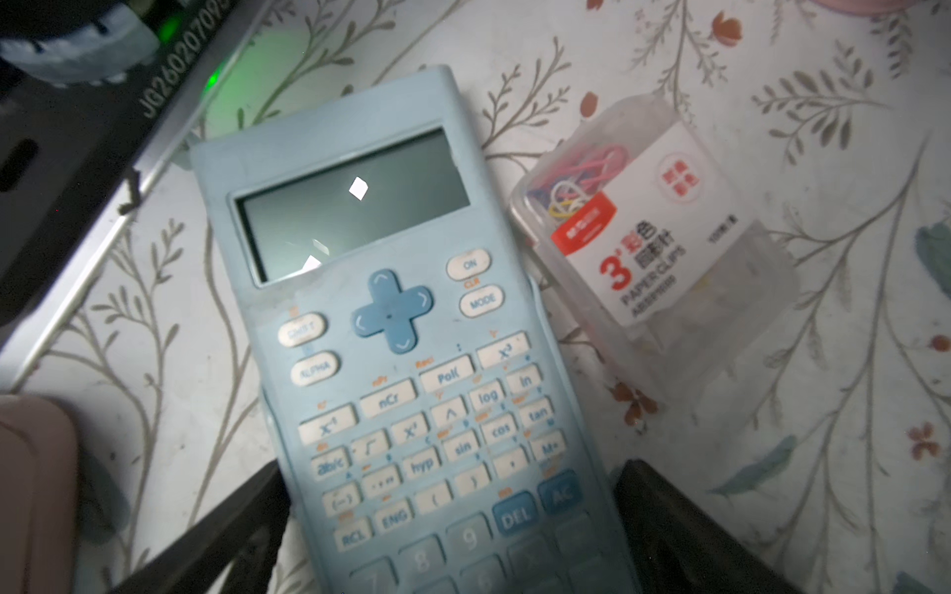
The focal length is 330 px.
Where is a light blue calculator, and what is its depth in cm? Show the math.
Pixel: (447, 481)
Endpoints: (268, 418), (548, 324)
Size in the image = sqrt((548 - 268)^2 + (418 - 324)^2) = 295 px
True size ≈ 7.6 cm
Depth = focal length * true size / size in the image = 330 * 7.6 / 295 = 8.5 cm
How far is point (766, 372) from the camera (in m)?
0.11
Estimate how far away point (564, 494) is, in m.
0.09
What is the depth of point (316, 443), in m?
0.08
